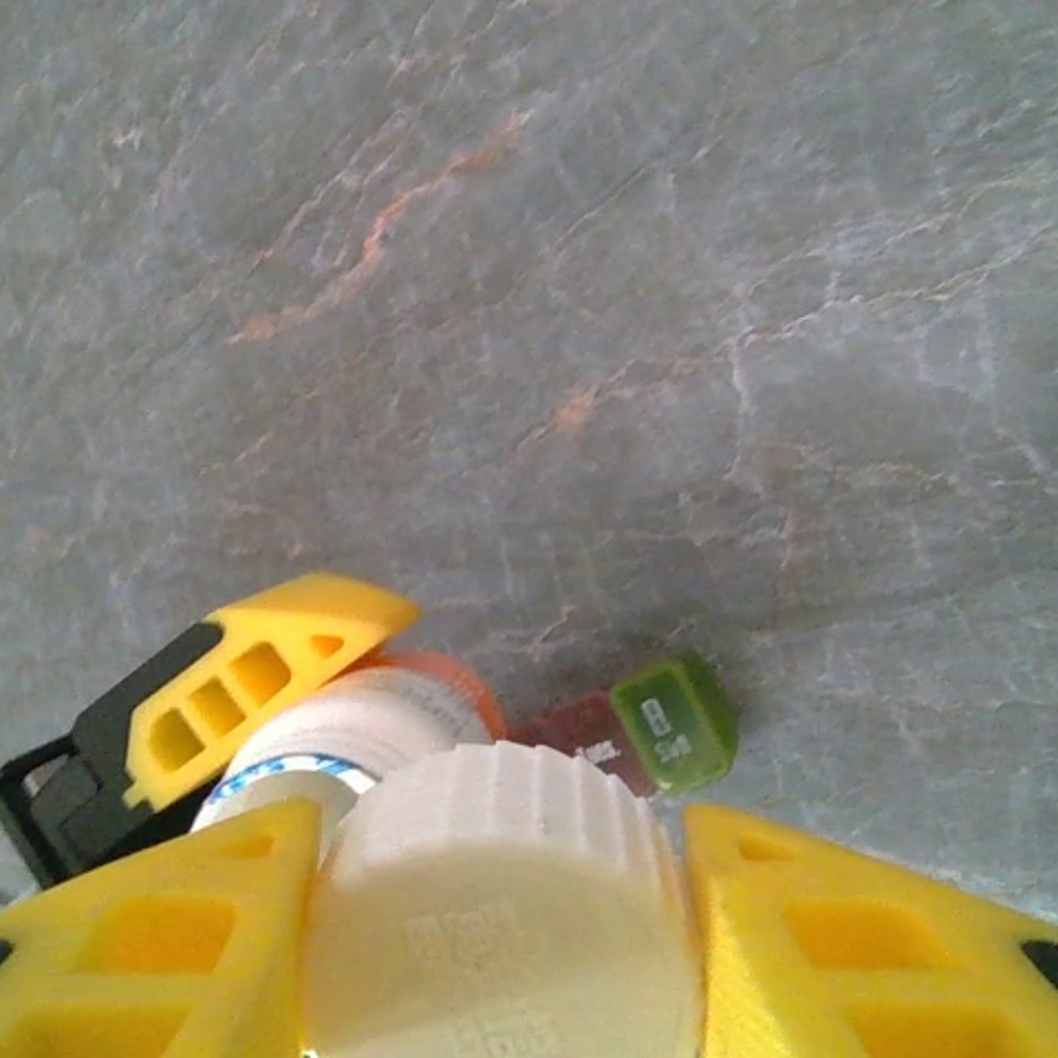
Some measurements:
**Which of the white ribbed cap @ (499, 913) or the green container lid would come nearer the other if slid rightward in the camera's view?
(a) the green container lid
(b) the white ribbed cap**
(b) the white ribbed cap

**From the camera's viewpoint, would 'go right of the white ribbed cap @ (499, 913)' be a good hint for finding the green container lid?
(a) no
(b) yes**
(b) yes

